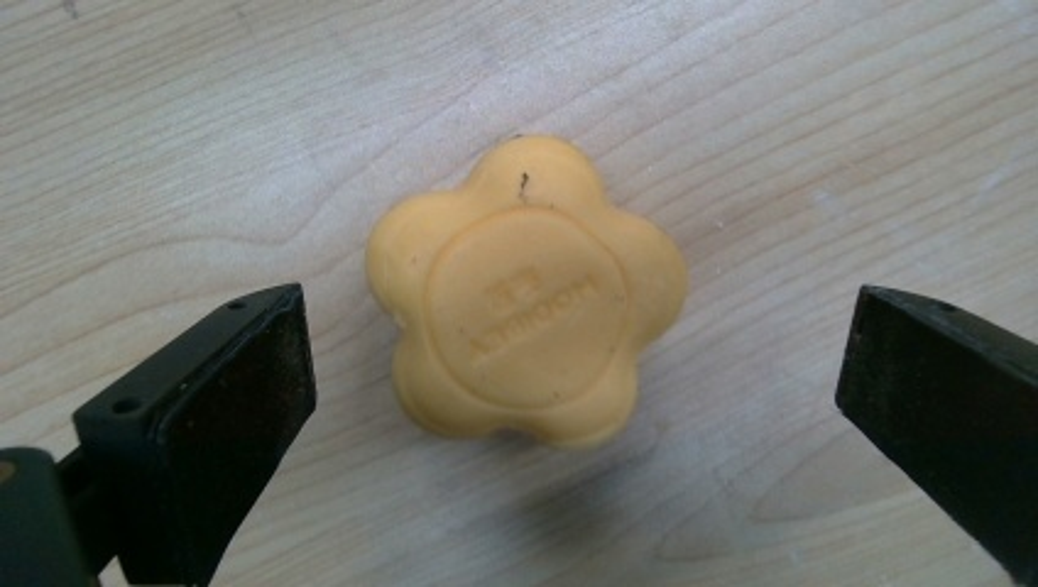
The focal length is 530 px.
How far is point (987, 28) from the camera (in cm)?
13.0
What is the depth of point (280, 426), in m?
0.081
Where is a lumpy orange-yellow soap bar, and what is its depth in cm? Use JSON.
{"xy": [527, 280], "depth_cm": 9.8}
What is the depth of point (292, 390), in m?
0.083
